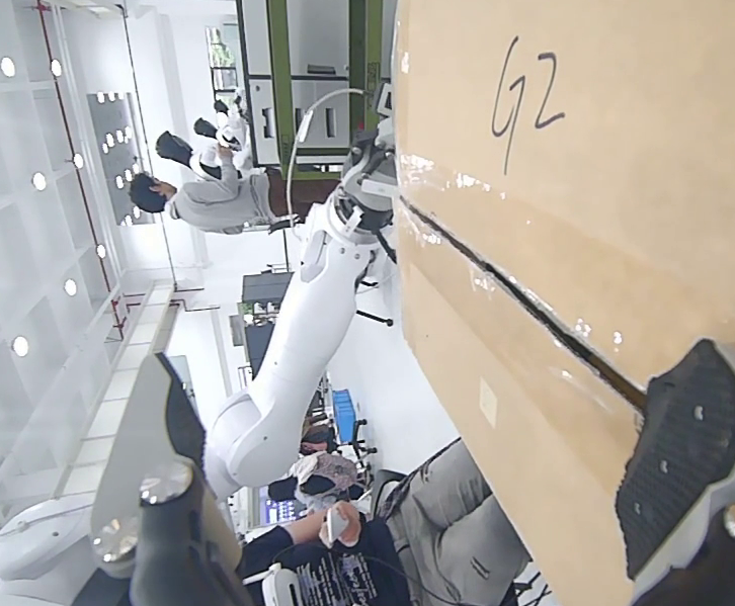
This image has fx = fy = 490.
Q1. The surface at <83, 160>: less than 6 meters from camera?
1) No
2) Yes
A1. 1

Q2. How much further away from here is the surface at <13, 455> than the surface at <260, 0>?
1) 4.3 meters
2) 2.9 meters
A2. 1

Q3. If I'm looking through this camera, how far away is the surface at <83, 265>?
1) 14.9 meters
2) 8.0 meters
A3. 2

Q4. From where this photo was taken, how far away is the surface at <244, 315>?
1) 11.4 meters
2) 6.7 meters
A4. 2

